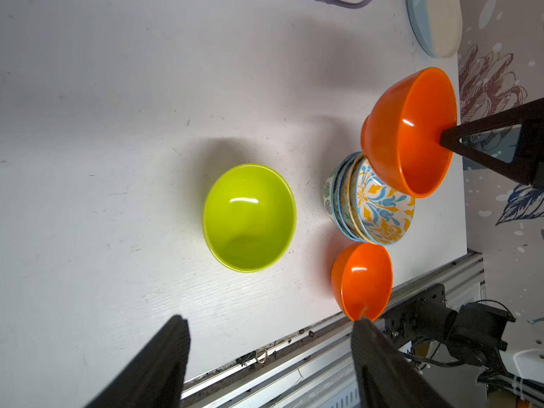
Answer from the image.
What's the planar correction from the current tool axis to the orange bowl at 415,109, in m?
0.15m to the right and 0.05m up
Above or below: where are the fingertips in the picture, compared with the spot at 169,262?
below
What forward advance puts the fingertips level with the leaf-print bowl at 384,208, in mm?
247mm
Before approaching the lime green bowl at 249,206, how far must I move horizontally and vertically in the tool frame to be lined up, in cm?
3cm to the left and 6cm down
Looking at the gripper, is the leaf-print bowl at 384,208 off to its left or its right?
right
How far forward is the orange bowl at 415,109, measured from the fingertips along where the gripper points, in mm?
200mm
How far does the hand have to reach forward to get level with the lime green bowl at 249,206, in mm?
202mm
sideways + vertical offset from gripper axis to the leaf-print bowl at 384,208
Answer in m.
0.17m to the right and 0.09m down
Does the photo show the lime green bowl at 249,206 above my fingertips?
yes
